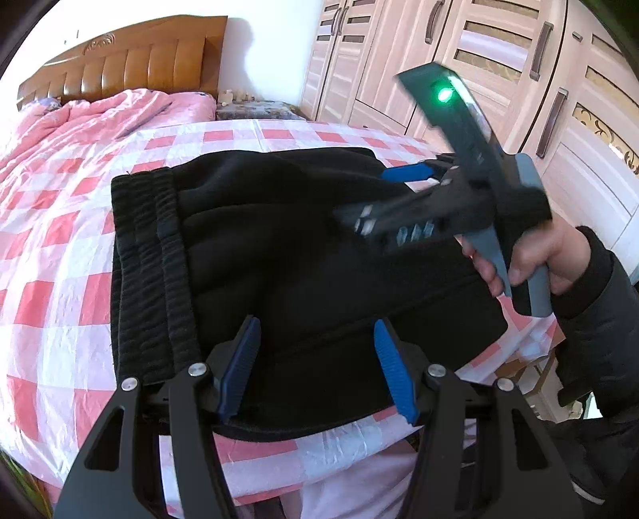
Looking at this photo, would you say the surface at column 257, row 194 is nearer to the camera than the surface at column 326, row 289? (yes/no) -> No.
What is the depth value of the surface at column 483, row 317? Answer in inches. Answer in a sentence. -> The estimated depth of the surface at column 483, row 317 from the camera is 6.0 inches.
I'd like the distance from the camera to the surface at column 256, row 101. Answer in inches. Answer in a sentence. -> The depth at the surface at column 256, row 101 is 54.9 inches.
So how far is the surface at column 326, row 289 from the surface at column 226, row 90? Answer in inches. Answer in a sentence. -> Measured point to point, the surface at column 326, row 289 and the surface at column 226, row 90 are 69.0 inches apart.
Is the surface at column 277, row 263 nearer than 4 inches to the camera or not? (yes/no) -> No.
